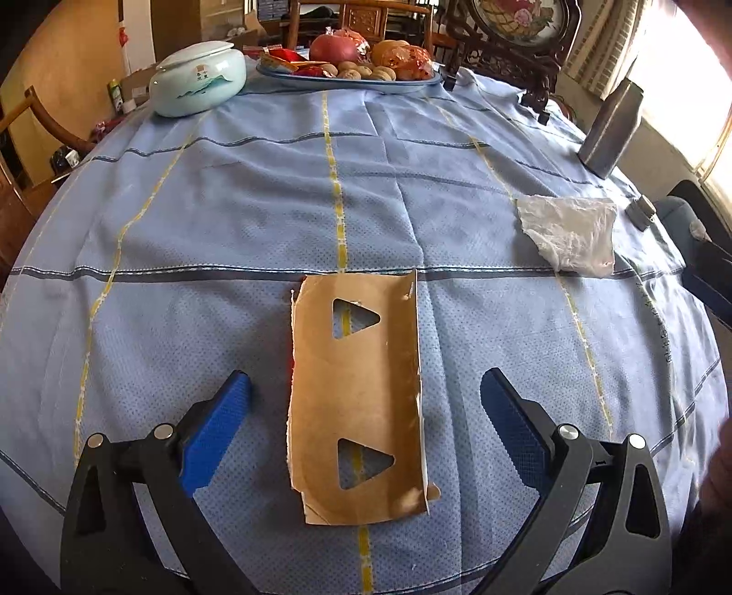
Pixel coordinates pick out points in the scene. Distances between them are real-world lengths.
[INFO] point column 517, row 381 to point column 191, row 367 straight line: 16.2 cm.
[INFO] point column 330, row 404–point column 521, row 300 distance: 12.7 cm.
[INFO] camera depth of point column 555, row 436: 6.2 cm.
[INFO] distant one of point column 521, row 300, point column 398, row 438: Point column 521, row 300.
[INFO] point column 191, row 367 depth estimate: 11.0 cm.
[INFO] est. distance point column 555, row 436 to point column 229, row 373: 12.8 cm.
